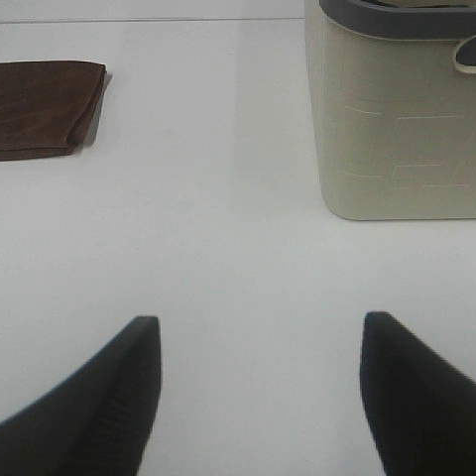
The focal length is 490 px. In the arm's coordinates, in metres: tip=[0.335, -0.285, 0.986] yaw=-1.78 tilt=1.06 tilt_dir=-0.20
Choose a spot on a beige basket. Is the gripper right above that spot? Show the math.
Beige basket: at (436, 130)
Where the gripper would land: below the image
Gap right in the image ≈ 0.134 m
Gap up in the image ≈ 0.232 m
Image right, in the arm's axes = (cos(yaw), sin(yaw)) = (cos(-1.78), sin(-1.78)) = (-0.208, -0.978)
Image up, in the arm's axes = (-sin(yaw), cos(yaw)) = (0.978, -0.208)
Move = gap right × image right + gap up × image up = 0.134 × (-0.208, -0.978) + 0.232 × (0.978, -0.208) = (0.199, -0.179) m
Goal = tip + move = (0.335, -0.285) + (0.199, -0.179) = (0.534, -0.464) m
Distance to move = √(0.199² + (-0.179)²) = 0.268 m
Lined up (within 0.02 m)? 0.268 ≥ 0.02, so no
